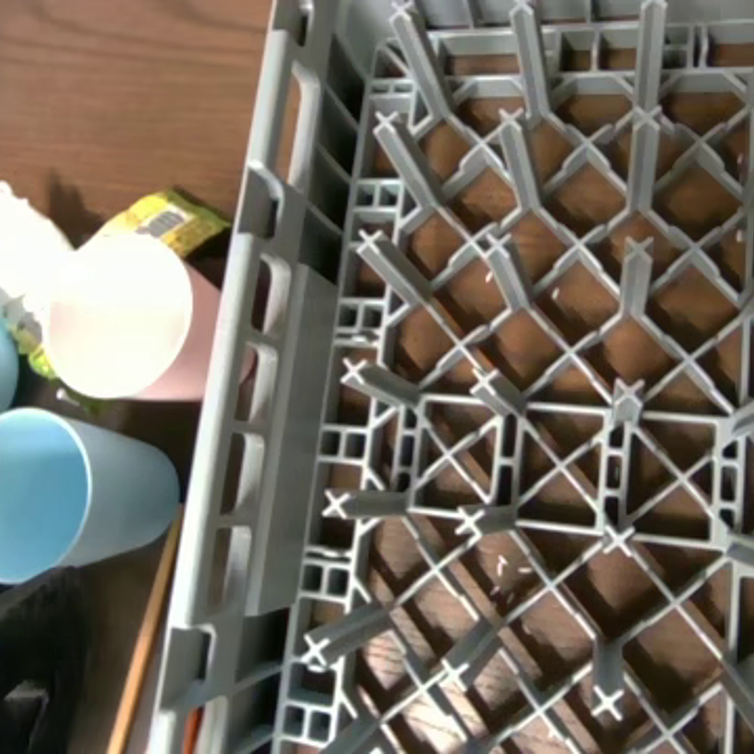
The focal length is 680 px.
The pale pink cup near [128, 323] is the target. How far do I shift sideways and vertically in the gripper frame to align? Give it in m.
You'd move 0.144 m left and 0.035 m down.
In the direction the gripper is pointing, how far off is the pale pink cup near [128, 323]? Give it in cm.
Still 21.4 cm.
